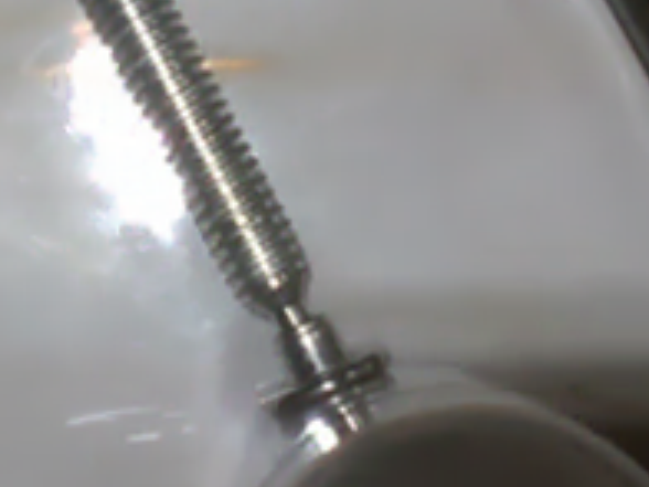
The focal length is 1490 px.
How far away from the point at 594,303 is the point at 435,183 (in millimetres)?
37

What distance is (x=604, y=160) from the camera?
11.24 inches

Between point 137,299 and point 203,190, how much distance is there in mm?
29

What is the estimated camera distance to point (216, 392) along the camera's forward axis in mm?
279

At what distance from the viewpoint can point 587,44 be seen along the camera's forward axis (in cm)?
28.6

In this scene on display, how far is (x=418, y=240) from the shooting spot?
283 mm

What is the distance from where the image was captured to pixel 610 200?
11.24 inches

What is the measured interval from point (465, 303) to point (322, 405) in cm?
3.9

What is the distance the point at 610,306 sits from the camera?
0.285 meters

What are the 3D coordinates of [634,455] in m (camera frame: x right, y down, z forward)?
(0.057, 0.039, 0.286)

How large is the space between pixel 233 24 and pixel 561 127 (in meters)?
0.064

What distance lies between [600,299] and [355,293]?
46 mm

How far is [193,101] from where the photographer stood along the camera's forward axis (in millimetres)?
265

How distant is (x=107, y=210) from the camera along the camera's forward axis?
0.914 ft

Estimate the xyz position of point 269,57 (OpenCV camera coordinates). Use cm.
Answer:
(-1.0, -3.5, 28.1)

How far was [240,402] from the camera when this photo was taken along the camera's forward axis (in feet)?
0.917

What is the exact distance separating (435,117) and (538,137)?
0.064 feet

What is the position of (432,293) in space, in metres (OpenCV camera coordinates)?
(0.020, 0.009, 0.283)
